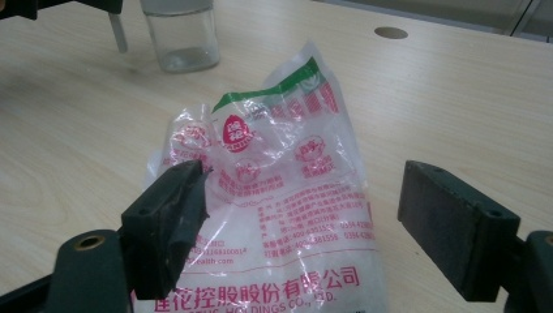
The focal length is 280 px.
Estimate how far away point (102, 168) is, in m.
0.23
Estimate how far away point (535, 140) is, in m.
0.26
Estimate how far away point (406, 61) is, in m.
0.36
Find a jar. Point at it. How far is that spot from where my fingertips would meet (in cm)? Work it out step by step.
Where the fingertips would meet: pixel (298, 178), depth ~ 11.2 cm
Jar: pixel (180, 33), depth ~ 29.9 cm
Forward = object depth - fingertip depth = 29.9 - 11.2 = 18.7 cm
Right of the fingertips ~ -10.9 cm
Down from the fingertips ~ -14.0 cm
Distance = sqrt(forward**2 + right**2 + down**2) = sqrt(18.7**2 + (-10.9)**2 + (-14.0)**2) = 25.8 cm
